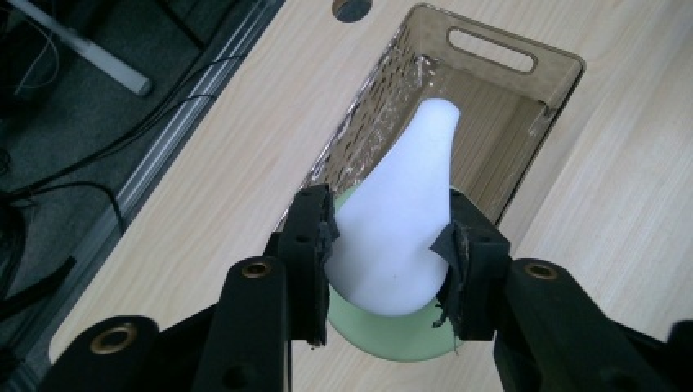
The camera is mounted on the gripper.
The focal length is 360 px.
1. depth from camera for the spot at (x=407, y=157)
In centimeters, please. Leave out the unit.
10.4
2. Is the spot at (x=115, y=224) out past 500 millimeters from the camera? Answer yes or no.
yes
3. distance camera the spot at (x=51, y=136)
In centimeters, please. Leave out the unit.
134.7
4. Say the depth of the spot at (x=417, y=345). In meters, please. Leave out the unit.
0.137
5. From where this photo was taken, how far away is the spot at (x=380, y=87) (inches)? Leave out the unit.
13.5
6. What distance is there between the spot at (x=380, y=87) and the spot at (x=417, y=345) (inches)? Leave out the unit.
10.4
